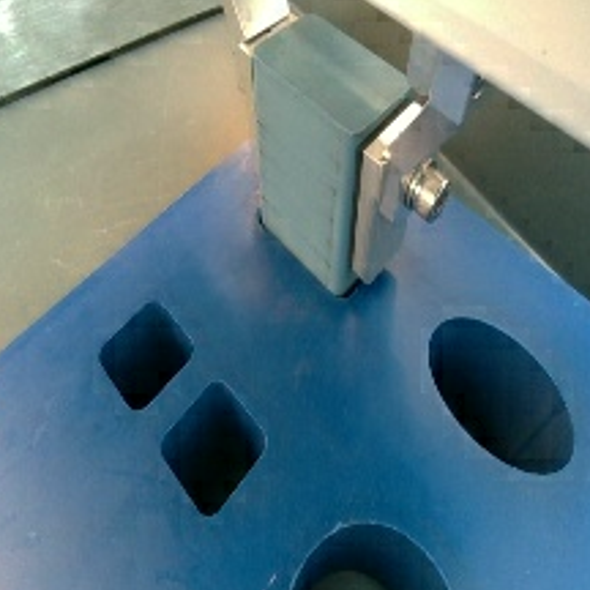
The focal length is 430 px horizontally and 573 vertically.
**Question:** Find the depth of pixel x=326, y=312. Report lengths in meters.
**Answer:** Approximately 0.141 m.

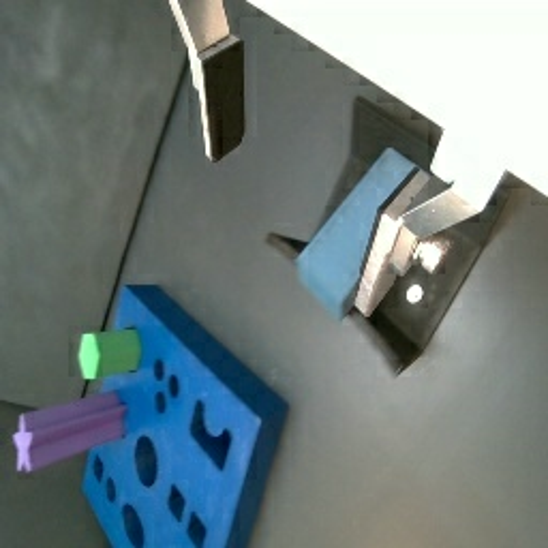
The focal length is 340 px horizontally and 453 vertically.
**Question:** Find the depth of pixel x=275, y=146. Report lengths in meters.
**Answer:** Approximately 0.349 m.

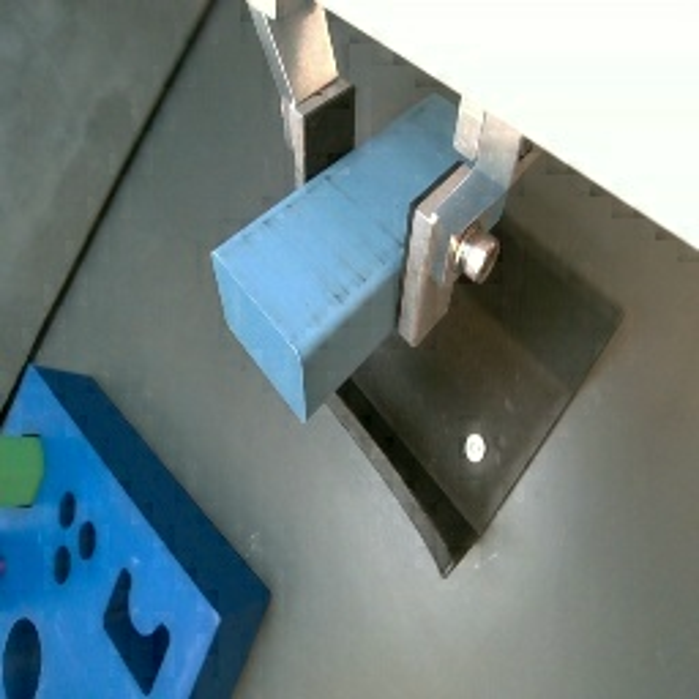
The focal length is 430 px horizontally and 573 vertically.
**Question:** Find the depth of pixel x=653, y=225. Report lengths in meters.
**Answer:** Approximately 0.209 m.

